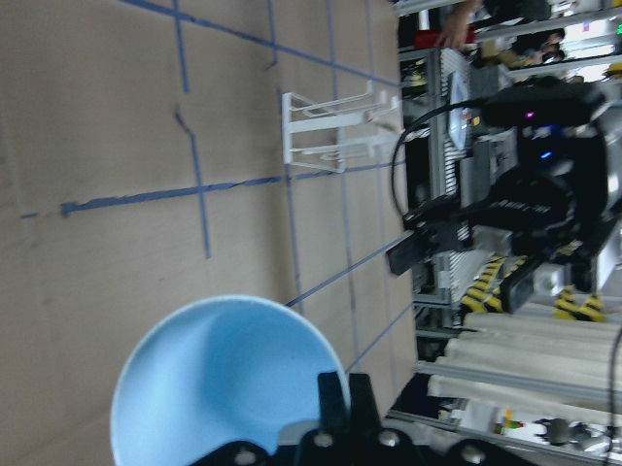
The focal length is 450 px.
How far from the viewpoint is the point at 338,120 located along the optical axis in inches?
32.29

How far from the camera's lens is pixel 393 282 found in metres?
1.286

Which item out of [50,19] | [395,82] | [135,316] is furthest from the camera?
[395,82]

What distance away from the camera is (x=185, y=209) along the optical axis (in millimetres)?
605

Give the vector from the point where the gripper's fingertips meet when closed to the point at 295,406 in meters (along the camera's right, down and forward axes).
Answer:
(-0.021, 0.022, 0.047)

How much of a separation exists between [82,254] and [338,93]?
2.199 feet

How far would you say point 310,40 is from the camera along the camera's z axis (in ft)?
2.896

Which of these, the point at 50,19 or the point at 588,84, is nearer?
the point at 588,84

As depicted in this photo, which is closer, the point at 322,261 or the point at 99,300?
the point at 99,300

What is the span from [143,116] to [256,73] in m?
0.249

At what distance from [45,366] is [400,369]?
1.073m

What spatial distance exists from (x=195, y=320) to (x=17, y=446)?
1.220ft

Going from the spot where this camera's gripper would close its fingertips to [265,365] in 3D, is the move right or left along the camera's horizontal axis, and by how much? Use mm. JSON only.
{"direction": "left", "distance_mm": 35}

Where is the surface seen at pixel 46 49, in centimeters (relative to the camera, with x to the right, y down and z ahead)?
(-26.7, -18.3, 44.4)

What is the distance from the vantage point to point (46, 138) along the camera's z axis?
446mm

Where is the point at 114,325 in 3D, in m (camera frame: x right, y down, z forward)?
(-0.231, 0.107, 0.516)

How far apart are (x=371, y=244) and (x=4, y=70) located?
0.874 m

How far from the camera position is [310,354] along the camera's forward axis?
0.203m

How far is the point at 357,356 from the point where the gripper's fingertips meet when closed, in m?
0.956

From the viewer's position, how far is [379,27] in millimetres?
1178

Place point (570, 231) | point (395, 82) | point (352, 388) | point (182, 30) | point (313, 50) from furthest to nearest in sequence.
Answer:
point (395, 82) → point (313, 50) → point (182, 30) → point (570, 231) → point (352, 388)

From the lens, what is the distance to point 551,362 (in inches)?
60.61

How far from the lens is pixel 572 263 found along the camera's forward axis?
27.2 centimetres

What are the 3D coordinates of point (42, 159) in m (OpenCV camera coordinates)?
(-0.270, -0.072, 0.443)

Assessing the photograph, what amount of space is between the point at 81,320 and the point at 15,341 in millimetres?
66

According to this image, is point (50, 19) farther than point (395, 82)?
No

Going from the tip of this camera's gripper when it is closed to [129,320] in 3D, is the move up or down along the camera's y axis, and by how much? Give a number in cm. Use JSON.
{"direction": "down", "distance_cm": 4.6}
